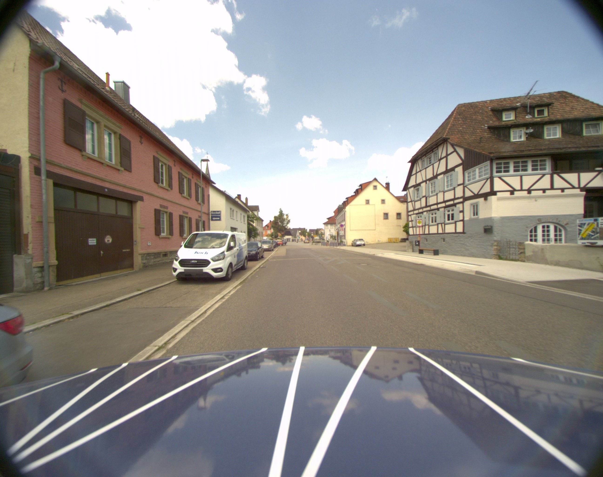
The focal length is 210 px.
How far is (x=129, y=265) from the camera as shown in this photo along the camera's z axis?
1053cm

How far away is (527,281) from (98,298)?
13.9 meters

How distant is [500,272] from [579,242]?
2942 millimetres

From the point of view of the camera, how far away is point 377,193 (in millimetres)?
43684

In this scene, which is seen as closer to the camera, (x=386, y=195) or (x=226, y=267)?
(x=226, y=267)

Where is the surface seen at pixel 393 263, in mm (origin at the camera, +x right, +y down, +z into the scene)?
(6038, 1474, 14062)

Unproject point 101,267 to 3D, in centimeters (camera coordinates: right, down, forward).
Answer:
(-855, 112, 899)

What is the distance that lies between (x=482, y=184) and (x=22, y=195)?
2059cm

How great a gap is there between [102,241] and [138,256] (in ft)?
6.32

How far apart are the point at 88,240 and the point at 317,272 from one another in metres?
9.47

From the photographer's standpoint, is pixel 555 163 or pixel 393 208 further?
pixel 393 208

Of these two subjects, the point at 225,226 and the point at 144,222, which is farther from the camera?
the point at 225,226

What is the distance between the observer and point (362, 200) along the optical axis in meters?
43.8

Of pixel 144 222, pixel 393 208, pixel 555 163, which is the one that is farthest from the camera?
pixel 393 208

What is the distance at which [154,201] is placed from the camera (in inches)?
485

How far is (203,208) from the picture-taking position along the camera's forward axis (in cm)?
1974

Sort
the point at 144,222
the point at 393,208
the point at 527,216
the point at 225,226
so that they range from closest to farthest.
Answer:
the point at 144,222 → the point at 527,216 → the point at 225,226 → the point at 393,208

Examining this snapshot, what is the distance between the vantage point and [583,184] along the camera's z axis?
38.3 feet

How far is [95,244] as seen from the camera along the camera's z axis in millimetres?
8678

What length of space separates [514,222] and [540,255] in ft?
10.5

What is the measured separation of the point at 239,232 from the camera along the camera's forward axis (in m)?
33.5

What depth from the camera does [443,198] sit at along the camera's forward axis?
54.5 ft

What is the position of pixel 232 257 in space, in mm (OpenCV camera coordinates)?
(-2861, 655, 8576)
